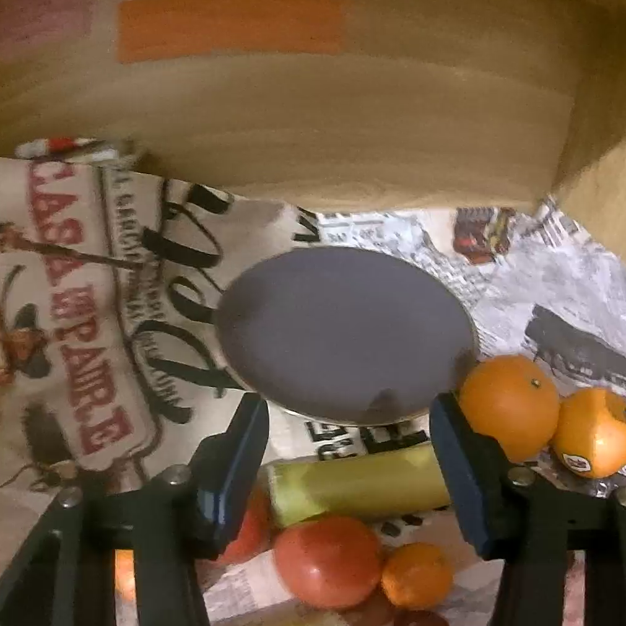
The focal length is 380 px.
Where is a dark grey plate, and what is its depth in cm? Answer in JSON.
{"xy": [343, 339], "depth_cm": 28.2}
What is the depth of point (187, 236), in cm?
27.8
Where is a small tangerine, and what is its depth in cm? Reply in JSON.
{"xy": [417, 576], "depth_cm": 12.9}
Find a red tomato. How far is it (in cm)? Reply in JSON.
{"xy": [327, 558], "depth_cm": 12.7}
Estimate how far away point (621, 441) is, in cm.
17.3
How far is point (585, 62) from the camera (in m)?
0.342
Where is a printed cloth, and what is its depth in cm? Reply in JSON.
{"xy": [59, 301], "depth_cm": 21.8}
